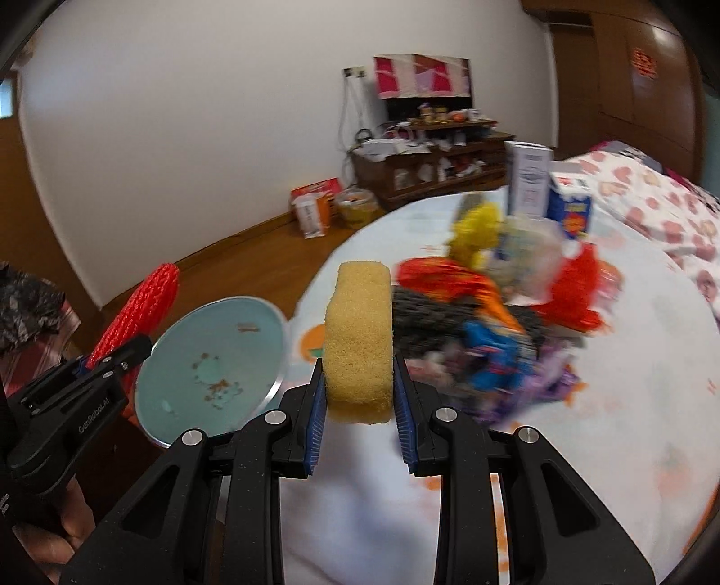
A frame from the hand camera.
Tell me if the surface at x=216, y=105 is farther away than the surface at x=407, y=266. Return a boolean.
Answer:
True
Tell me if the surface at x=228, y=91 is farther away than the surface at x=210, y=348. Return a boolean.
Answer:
True
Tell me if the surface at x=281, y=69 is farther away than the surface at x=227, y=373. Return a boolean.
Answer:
True
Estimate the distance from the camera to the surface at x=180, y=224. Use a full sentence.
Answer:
The estimated depth of the surface at x=180, y=224 from the camera is 1.66 m.
